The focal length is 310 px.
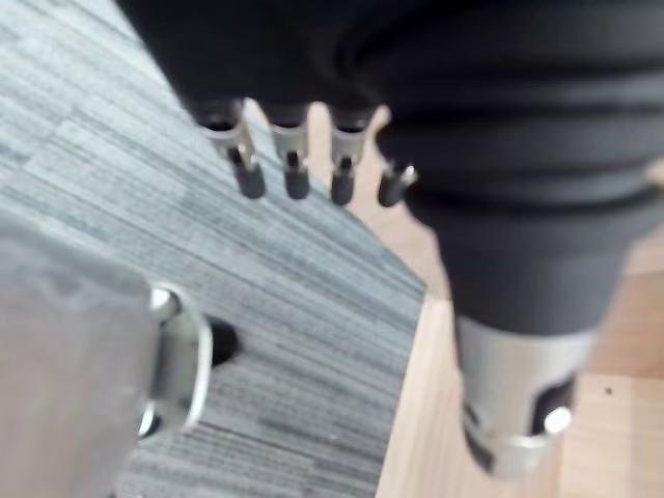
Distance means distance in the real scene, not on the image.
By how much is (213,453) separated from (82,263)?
14.50 inches

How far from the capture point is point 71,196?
36.6cm

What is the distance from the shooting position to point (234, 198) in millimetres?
455

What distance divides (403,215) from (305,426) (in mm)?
323

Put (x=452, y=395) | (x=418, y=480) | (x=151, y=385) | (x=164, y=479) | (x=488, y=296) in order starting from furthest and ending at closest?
(x=452, y=395)
(x=418, y=480)
(x=164, y=479)
(x=151, y=385)
(x=488, y=296)

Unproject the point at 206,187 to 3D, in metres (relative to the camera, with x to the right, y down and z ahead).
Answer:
(-0.186, -0.095, 0.440)

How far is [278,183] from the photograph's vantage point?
49.3 cm

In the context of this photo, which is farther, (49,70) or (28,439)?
(49,70)

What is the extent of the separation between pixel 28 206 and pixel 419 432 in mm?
571

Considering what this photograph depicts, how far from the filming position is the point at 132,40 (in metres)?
0.435

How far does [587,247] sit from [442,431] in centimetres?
52.6

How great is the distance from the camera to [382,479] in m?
0.471

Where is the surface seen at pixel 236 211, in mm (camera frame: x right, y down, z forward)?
(-149, -64, 452)

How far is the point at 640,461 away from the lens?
0.477m

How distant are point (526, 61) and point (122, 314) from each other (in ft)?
0.426

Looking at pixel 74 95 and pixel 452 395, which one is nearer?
pixel 74 95

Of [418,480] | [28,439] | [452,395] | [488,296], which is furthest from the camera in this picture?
[452,395]

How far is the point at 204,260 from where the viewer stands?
1.374ft

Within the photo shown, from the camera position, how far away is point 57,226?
354 millimetres

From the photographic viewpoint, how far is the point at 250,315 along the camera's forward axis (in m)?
0.432

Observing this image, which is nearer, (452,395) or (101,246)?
(101,246)

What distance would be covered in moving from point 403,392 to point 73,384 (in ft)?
1.663

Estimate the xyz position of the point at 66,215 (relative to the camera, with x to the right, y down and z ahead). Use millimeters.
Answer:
(-312, -45, 360)
